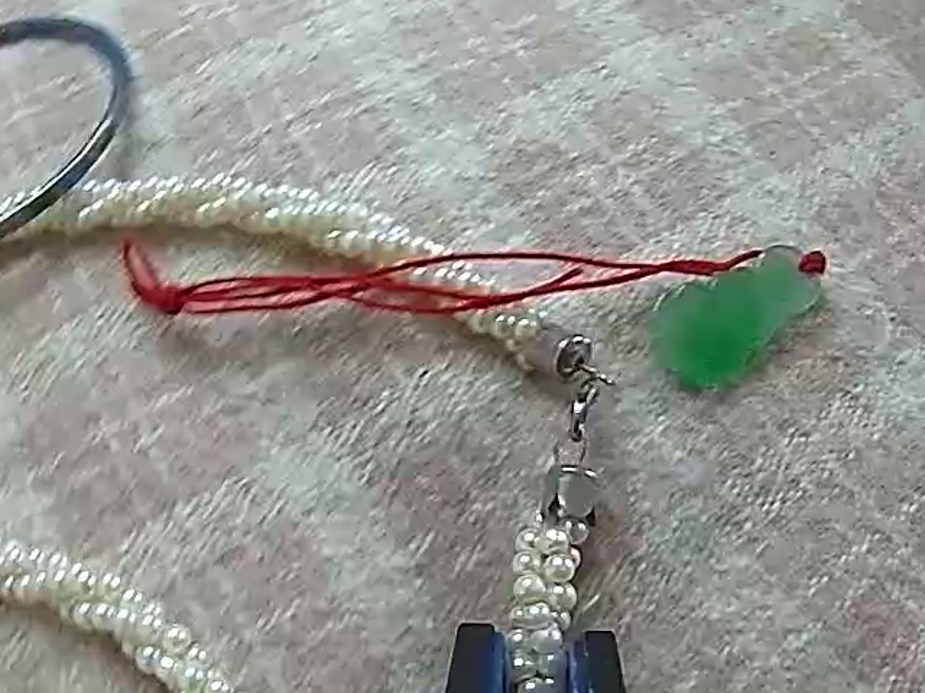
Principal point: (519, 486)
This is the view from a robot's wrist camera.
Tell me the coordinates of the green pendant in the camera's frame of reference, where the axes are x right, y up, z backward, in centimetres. (3.4, 1.7, -14.1)
